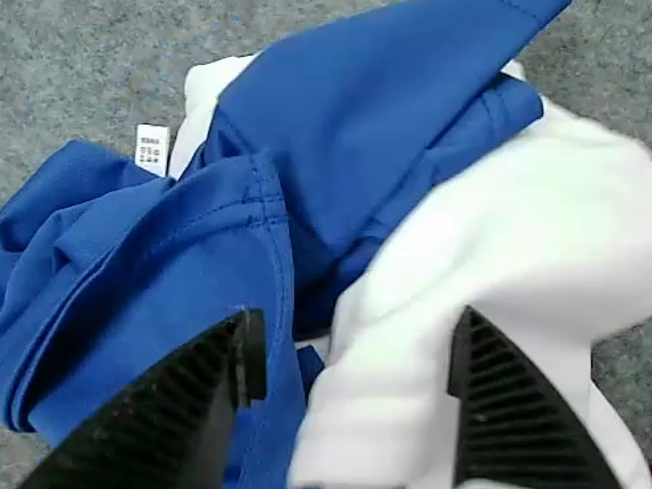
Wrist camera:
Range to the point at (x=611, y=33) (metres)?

The point at (x=611, y=33) sits about 0.223 m away.

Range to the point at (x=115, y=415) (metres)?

The point at (x=115, y=415) sits about 0.094 m away.

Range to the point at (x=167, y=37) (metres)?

The point at (x=167, y=37) sits about 0.225 m away.

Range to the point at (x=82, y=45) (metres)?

The point at (x=82, y=45) sits about 0.225 m away.

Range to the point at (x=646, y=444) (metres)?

The point at (x=646, y=444) sits about 0.221 m away.

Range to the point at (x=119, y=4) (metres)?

The point at (x=119, y=4) sits about 0.226 m away.

